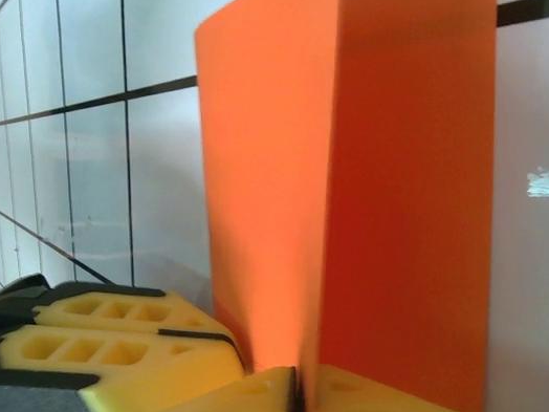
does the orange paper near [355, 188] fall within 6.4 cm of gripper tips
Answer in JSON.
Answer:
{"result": true}
